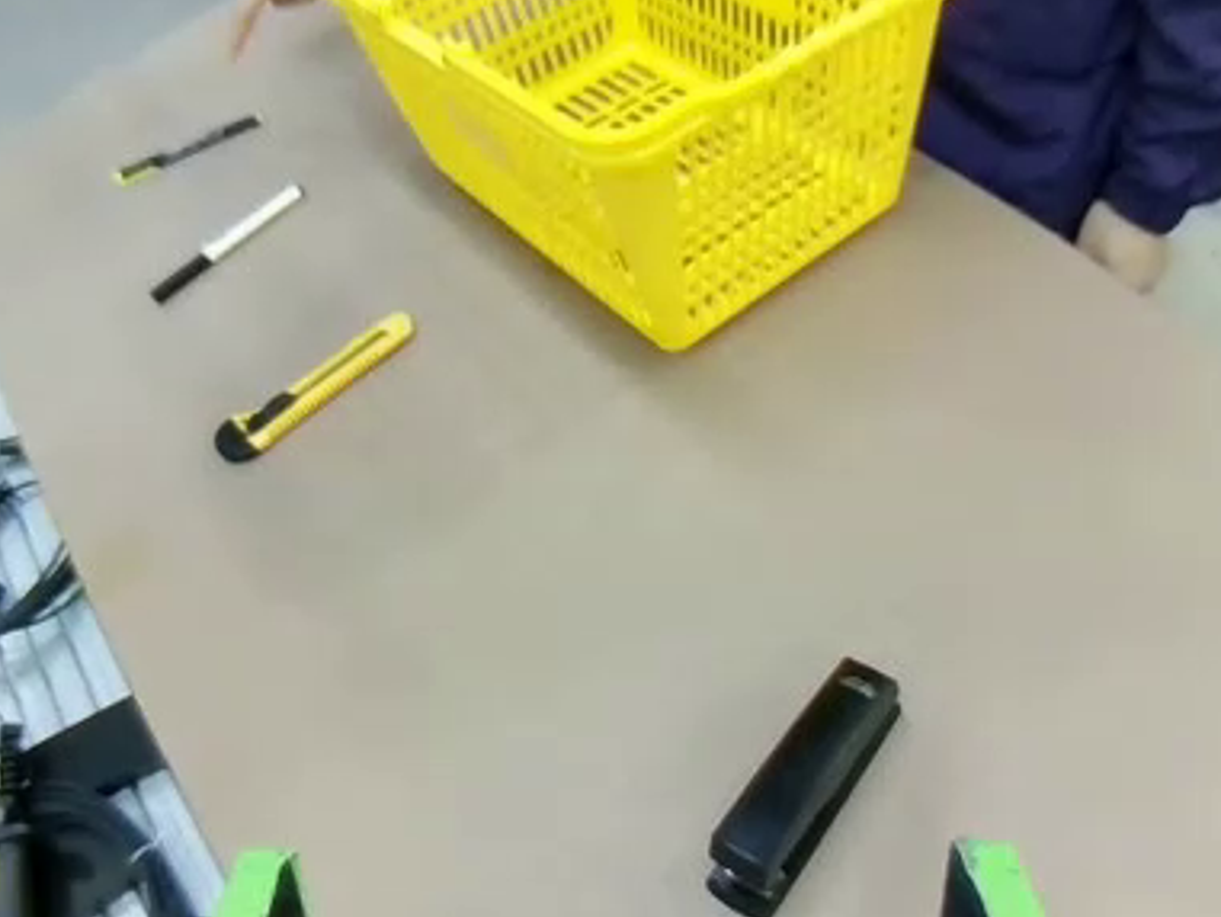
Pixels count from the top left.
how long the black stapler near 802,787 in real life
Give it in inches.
It measures roughly 4.7 inches.
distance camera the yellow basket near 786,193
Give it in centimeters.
That's 60.8 centimeters.
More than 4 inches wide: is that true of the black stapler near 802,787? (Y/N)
N
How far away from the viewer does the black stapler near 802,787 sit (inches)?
Its depth is about 18.5 inches.
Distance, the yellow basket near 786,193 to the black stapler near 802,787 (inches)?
About 12.5 inches apart.
